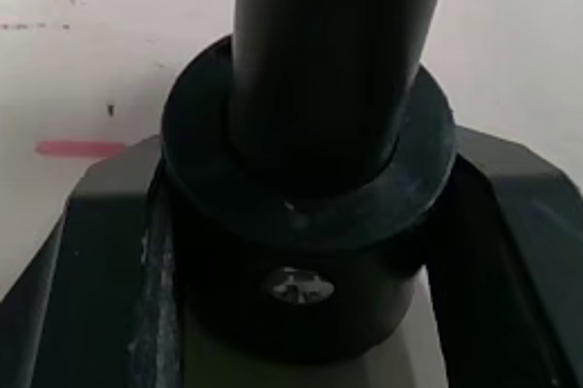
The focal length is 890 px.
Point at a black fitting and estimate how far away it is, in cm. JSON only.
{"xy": [290, 276], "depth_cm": 7.9}
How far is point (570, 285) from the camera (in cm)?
6.5
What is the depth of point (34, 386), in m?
0.061
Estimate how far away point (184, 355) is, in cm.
9.1
